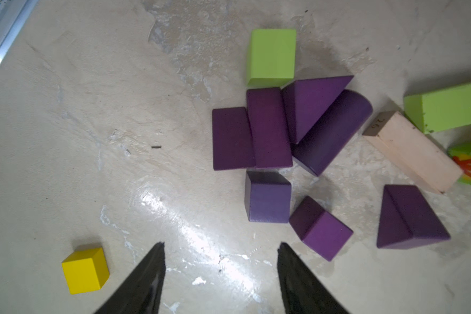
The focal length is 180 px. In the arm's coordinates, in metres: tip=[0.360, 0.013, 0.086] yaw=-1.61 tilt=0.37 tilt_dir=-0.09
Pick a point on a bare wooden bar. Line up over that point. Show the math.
Bare wooden bar: pixel (412, 151)
Spot straight below the gripper: (220, 199)
Error right in the picture ≈ 0.152 m
Error up in the picture ≈ 0.042 m
Picture right, in the arm's axes = (cos(yaw), sin(yaw)) = (cos(-1.61), sin(-1.61)) = (-0.039, -0.999)
Picture up, in the arm's axes = (-sin(yaw), cos(yaw)) = (0.999, -0.039)
Move = error right × picture right + error up × picture up = 0.152 × (-0.039, -0.999) + 0.042 × (0.999, -0.039) = (0.036, -0.153) m
New position = tip + move = (0.360, 0.013) + (0.036, -0.153) = (0.396, -0.140) m
Length of the move = √(0.036² + (-0.153)²) = 0.157 m
Lined up already (within 0.02 m)? 0.157 ≥ 0.02, so no
